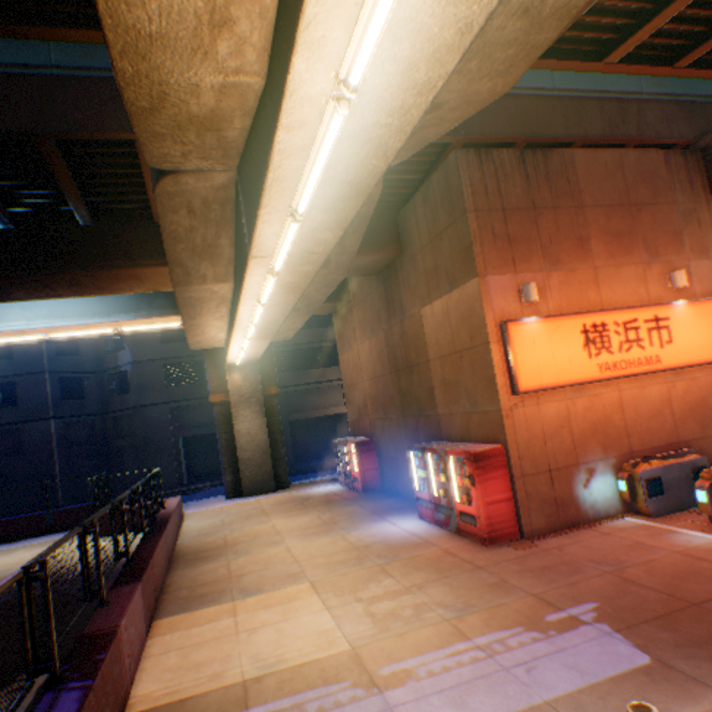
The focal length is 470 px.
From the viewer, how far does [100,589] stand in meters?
6.85

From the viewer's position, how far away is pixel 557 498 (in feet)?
34.4

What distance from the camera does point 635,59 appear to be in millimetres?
9805

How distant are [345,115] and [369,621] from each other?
6.95 meters

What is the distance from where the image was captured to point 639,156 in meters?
12.7

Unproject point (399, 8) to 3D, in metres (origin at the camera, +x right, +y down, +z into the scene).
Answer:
(0.31, -2.55, 3.58)

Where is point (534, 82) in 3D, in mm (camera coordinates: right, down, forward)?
(4361, -6710, 12063)

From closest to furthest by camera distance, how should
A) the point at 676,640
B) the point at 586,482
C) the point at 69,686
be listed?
the point at 69,686 → the point at 676,640 → the point at 586,482

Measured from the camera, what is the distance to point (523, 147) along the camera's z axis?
507 inches

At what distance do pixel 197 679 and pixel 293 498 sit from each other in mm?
12933

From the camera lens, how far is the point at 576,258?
38.1 ft

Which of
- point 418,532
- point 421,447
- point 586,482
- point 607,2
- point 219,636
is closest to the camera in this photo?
point 219,636

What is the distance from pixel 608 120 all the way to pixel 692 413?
25.5 ft

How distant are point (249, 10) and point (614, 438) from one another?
435 inches

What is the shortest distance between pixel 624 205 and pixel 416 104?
9.82 metres

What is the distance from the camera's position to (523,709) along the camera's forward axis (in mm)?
4766

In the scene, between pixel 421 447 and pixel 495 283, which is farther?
pixel 421 447

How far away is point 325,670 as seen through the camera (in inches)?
235

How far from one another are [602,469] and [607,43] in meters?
8.75

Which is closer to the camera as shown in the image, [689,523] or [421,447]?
[689,523]

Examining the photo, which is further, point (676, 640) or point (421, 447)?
point (421, 447)

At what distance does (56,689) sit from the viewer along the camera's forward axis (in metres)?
4.53

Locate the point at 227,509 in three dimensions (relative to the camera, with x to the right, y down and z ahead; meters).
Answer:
(-5.29, 6.32, 18.81)
